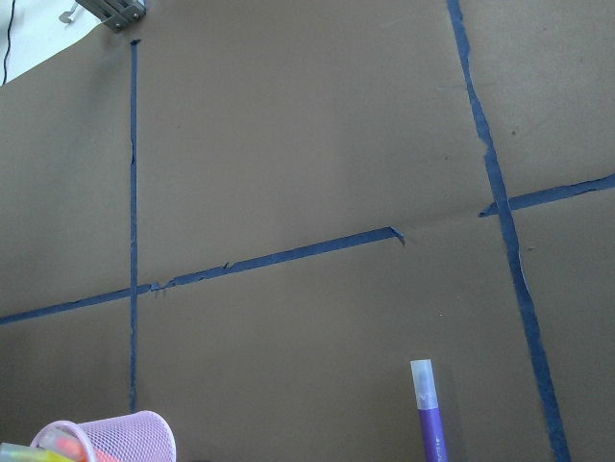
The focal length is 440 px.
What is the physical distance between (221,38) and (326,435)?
0.45 m

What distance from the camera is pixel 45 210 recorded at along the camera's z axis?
61.6 cm

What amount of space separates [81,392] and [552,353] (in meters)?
0.49

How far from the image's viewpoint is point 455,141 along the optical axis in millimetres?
377

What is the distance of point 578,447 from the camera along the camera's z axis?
294mm

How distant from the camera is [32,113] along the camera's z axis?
26.98 inches

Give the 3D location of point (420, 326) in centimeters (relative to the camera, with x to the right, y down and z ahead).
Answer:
(9.0, 7.8, 35.7)

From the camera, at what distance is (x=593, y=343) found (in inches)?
11.93

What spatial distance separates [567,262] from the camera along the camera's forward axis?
0.32 metres

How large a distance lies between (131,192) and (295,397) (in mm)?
322

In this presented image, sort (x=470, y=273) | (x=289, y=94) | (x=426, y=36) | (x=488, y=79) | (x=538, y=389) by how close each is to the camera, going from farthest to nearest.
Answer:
1. (x=289, y=94)
2. (x=426, y=36)
3. (x=488, y=79)
4. (x=470, y=273)
5. (x=538, y=389)

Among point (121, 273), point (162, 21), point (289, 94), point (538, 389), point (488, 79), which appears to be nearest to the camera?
point (538, 389)

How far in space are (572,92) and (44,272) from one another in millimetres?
627

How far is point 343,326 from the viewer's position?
38.6 centimetres

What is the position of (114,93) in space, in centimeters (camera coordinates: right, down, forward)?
(-26.3, -18.4, 60.2)

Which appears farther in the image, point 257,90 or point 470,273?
point 257,90

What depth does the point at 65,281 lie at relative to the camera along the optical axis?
1.852ft

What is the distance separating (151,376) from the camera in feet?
1.54

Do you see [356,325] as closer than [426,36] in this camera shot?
Yes

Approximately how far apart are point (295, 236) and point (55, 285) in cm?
35.2

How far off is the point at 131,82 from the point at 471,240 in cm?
48.2

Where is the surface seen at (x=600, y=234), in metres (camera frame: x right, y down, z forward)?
(0.207, 0.003, 0.315)

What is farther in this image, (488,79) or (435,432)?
(488,79)
